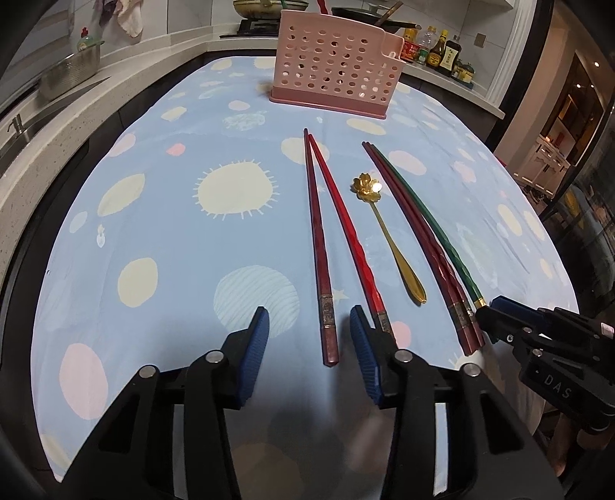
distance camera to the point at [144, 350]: 0.099 m
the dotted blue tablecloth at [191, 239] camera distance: 0.144 m
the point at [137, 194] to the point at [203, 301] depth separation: 0.034 m
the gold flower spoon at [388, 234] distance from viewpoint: 0.174 m
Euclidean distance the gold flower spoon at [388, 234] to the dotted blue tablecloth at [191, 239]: 0.142 m
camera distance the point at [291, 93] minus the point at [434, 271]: 0.123 m
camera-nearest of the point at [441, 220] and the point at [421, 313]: The point at [421, 313]
